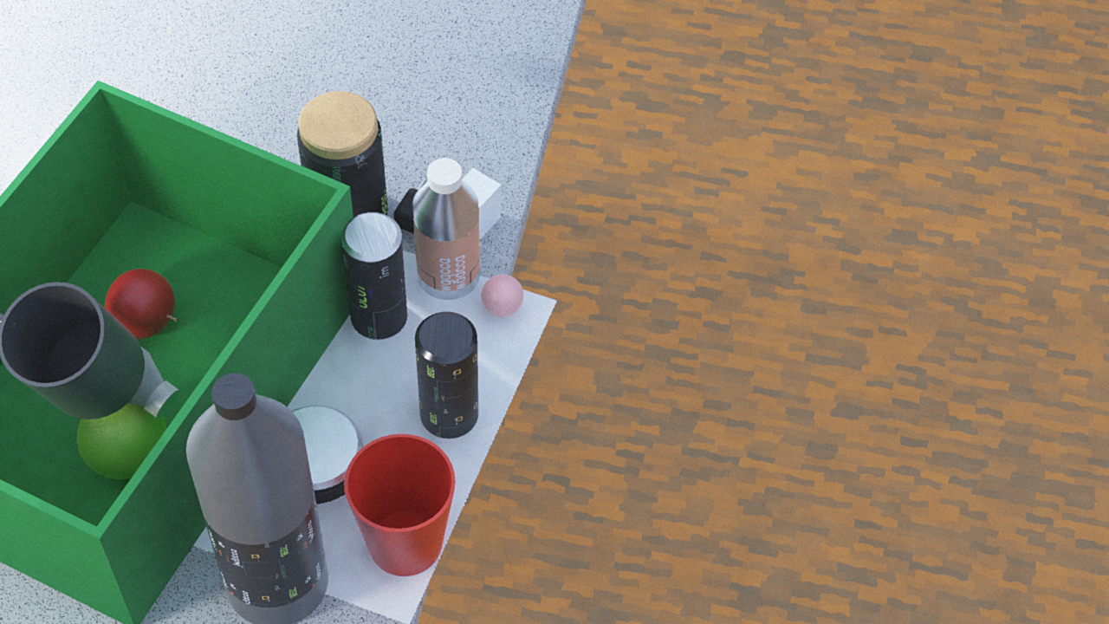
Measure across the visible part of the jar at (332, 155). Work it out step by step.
True span: about 7.5 cm
Opposite edges: (299, 158), (382, 151)
Span in the image = sqrt((382 - 299)^2 + (158 - 151)^2) = 83 px
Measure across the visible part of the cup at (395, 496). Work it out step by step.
True span: about 11.9 cm
Opposite edges: (380, 567), (410, 434)
Span in the image = sqrt((410 - 380)^2 + (567 - 434)^2) = 136 px
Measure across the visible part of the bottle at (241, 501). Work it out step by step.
True span: about 8.5 cm
Opposite edges: (201, 509), (313, 489)
Span in the image = sqrt((313 - 201)^2 + (509 - 489)^2) = 114 px
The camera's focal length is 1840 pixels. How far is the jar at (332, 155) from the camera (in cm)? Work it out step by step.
Distance = focal length * true span / span in the image = 1840 * 7.5 / 83 = 166.3 cm
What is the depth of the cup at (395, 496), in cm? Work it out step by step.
Distance = focal length * true span / span in the image = 1840 * 11.9 / 136 = 161.0 cm
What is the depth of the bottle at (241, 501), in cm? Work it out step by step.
Distance = focal length * true span / span in the image = 1840 * 8.5 / 114 = 137.2 cm
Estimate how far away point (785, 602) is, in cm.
252.2
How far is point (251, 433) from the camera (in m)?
1.329
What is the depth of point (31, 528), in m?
1.457
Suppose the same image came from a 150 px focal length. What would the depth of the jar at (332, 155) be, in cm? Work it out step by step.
Distance = focal length * true span / span in the image = 150 * 7.5 / 83 = 13.6 cm
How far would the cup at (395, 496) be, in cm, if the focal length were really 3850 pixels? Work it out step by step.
Distance = focal length * true span / span in the image = 3850 * 11.9 / 136 = 336.9 cm
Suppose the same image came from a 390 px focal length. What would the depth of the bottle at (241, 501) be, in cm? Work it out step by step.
Distance = focal length * true span / span in the image = 390 * 8.5 / 114 = 29.1 cm
